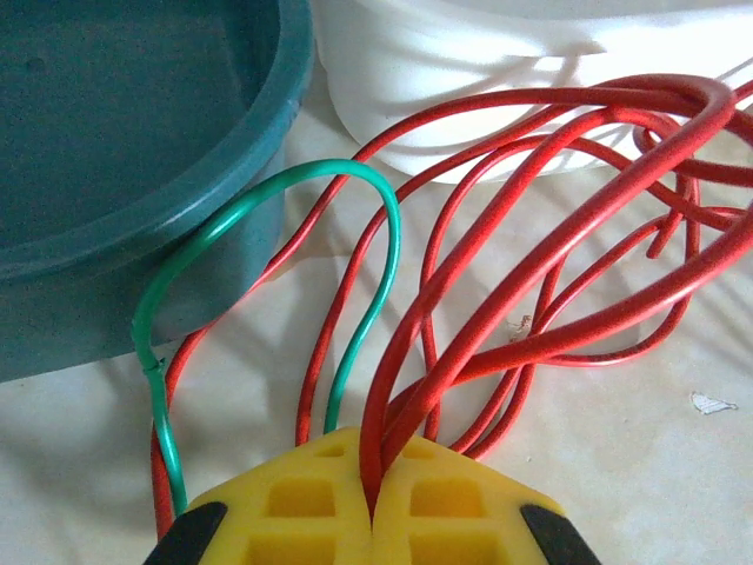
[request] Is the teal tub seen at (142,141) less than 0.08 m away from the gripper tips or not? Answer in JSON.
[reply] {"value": false}
